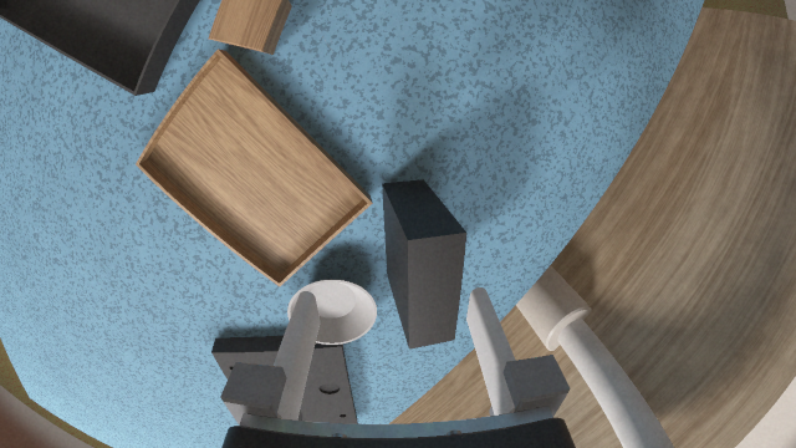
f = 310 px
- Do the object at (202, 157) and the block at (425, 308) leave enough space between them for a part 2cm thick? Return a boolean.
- false
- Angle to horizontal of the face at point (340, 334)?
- 53°
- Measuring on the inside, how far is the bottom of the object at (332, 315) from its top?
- 2cm
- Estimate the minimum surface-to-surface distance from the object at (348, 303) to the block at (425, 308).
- 2cm
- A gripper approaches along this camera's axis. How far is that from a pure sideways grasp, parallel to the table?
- 60°
